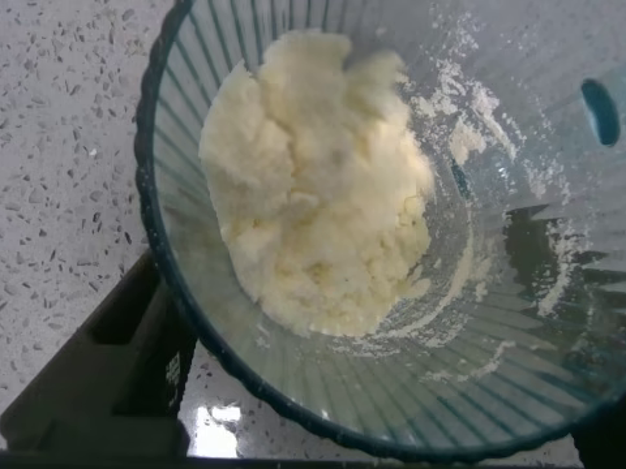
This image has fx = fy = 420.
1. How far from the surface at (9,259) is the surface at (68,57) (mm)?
78 mm
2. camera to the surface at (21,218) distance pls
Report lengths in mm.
155 mm
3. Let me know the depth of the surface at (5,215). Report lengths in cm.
15.4 cm
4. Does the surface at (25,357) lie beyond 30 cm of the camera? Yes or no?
no
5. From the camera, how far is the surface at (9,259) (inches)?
6.0 in
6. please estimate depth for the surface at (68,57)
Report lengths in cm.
16.2 cm
